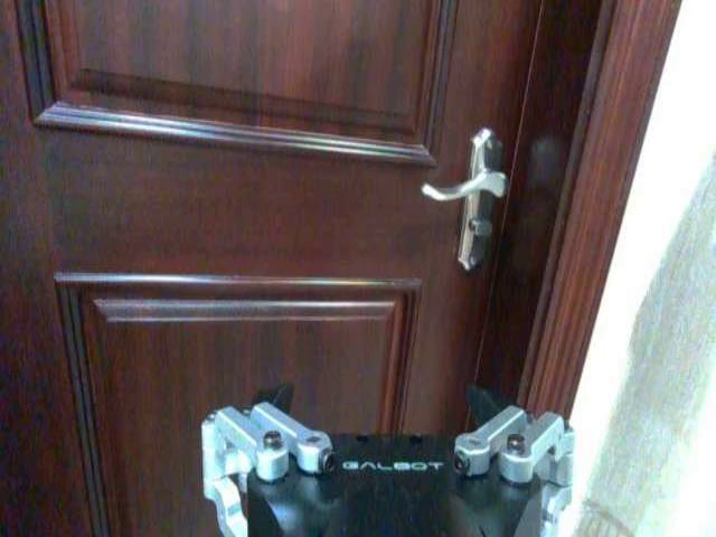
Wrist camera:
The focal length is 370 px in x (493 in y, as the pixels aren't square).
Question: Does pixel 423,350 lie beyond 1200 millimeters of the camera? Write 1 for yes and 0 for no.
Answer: 0

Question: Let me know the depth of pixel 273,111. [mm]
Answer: 411 millimeters

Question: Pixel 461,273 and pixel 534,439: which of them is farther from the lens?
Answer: pixel 461,273

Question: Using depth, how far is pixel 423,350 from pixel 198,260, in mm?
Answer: 325 millimeters

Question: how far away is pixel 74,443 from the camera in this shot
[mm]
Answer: 456 millimeters

